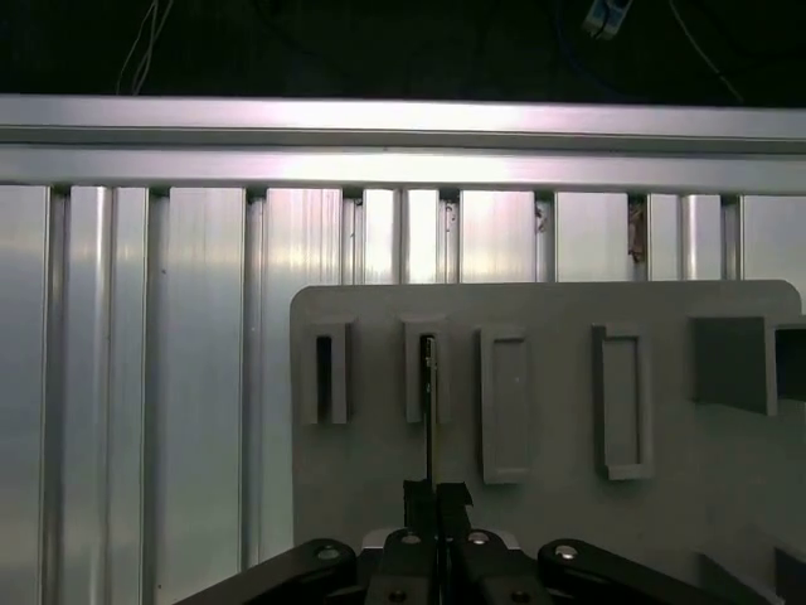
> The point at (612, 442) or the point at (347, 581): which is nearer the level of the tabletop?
The point at (612, 442).
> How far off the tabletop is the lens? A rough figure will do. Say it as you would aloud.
Twenty-one centimetres.
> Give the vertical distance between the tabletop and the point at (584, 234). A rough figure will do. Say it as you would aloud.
Zero centimetres.
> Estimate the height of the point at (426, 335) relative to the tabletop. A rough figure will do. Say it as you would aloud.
Three centimetres.
